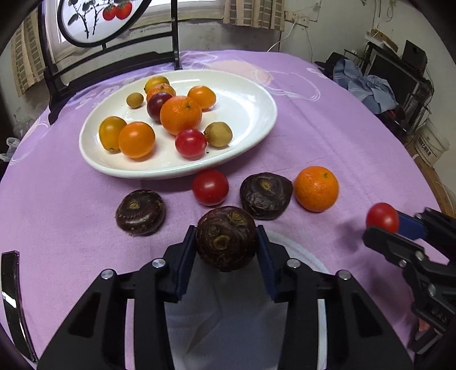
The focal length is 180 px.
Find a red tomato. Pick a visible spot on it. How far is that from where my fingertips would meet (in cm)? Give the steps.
Where the fingertips would meet: pixel (225, 233), depth ≈ 13.1 cm
Red tomato: pixel (209, 186), depth ≈ 13.1 cm
Forward = object depth - fingertip depth = 13.1 - 13.1 = 0.0 cm
Right of the fingertips ≈ -1.1 cm
Down from the fingertips ≈ -3.5 cm
Total distance = √(forward² + right² + down²) = √(0.0² + (-1.1)² + (-3.5)²) = 3.7 cm
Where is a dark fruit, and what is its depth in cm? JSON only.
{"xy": [225, 231], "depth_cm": 10.4}
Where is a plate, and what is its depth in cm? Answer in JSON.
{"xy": [244, 104], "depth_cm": 23.2}
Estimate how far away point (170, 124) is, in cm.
16.4
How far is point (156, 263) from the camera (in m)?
0.076
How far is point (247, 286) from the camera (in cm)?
11.2
